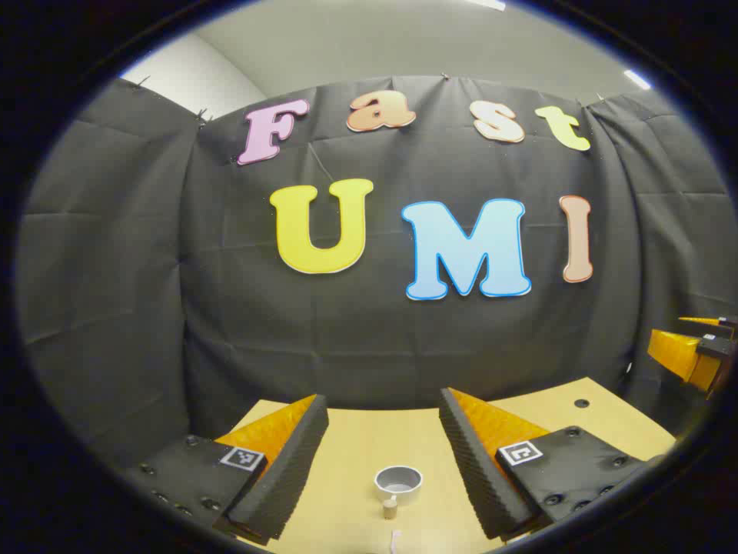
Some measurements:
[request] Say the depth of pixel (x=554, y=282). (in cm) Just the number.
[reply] 66.2
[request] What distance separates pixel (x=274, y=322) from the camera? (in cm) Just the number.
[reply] 78.8
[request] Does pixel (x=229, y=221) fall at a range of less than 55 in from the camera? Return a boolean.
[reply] True
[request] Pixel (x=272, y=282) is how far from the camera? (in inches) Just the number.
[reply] 31.4
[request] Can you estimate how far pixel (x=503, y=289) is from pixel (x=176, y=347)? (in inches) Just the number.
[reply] 49.3
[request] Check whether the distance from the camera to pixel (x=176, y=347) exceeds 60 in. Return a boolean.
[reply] False
